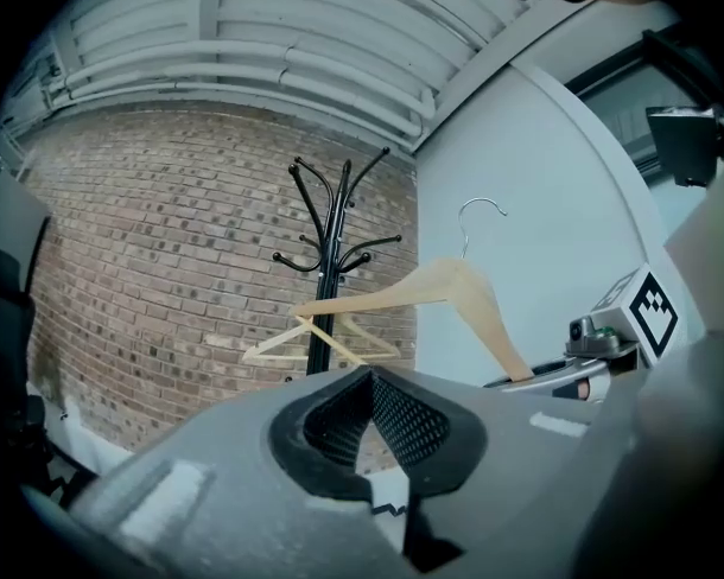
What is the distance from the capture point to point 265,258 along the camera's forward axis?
733 millimetres

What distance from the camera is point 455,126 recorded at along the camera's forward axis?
860mm

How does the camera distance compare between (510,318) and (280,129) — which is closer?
(510,318)

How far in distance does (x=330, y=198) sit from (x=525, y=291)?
720 millimetres

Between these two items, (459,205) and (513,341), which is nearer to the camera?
(513,341)

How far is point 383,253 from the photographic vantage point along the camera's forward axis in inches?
38.83

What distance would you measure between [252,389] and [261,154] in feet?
3.850

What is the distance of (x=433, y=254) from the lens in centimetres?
97.3

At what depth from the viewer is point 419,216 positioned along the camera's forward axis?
1133 mm

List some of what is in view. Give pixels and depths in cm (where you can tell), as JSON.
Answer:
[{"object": "rack", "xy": [329, 254], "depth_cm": 41.6}, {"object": "held hanger", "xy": [459, 294]}]

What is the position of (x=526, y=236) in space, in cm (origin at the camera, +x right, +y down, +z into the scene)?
(61.2, -19.1, 50.6)

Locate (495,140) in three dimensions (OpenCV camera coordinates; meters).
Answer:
(0.673, -0.748, 0.600)

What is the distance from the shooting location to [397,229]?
105.1 centimetres

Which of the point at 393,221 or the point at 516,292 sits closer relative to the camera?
the point at 516,292

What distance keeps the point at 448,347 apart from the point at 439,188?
94.5 centimetres

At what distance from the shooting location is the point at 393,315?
37.46 inches

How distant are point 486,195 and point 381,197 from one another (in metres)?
0.609

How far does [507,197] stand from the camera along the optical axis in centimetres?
57.7
